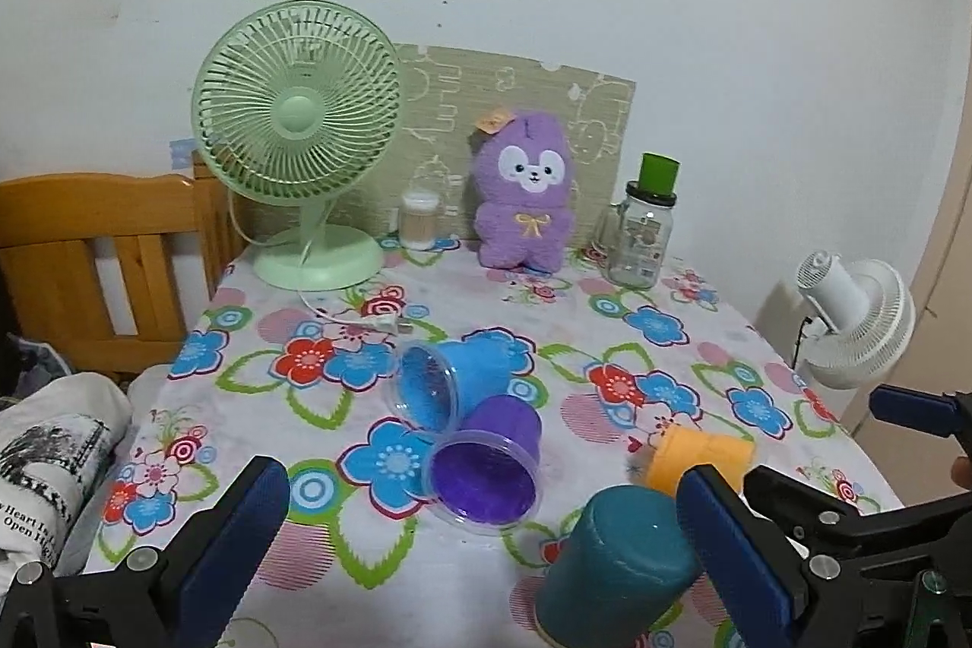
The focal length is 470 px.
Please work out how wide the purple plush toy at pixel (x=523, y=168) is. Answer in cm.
11.9 cm
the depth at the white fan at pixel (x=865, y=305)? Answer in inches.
27.0 in
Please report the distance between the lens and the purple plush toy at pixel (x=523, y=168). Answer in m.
0.593 m
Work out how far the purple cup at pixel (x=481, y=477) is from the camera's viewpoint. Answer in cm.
31.5 cm
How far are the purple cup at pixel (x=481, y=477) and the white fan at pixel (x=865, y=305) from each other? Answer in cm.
85.1 cm
